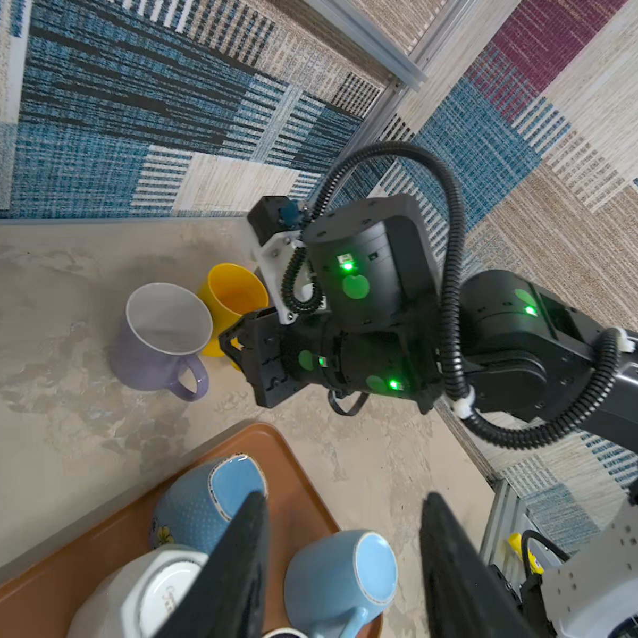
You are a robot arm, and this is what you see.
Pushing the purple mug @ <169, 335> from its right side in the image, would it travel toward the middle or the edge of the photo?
the edge
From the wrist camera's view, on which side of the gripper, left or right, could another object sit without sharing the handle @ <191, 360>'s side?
right
